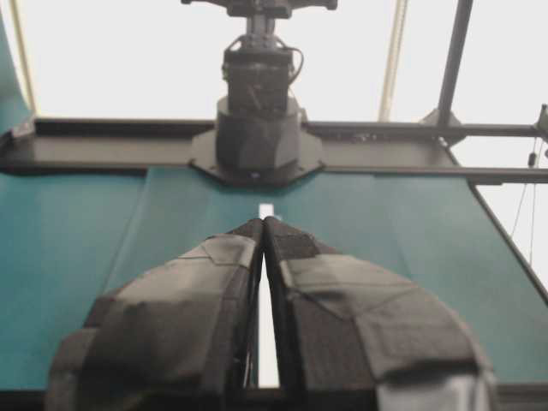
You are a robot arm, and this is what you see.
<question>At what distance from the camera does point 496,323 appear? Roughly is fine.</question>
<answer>49 cm</answer>
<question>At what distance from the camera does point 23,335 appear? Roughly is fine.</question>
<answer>47 cm</answer>
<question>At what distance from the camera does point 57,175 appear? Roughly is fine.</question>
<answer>75 cm</answer>
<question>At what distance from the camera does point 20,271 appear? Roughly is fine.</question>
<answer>55 cm</answer>
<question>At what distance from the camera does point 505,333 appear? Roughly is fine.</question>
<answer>48 cm</answer>
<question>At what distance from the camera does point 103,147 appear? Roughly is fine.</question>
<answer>86 cm</answer>
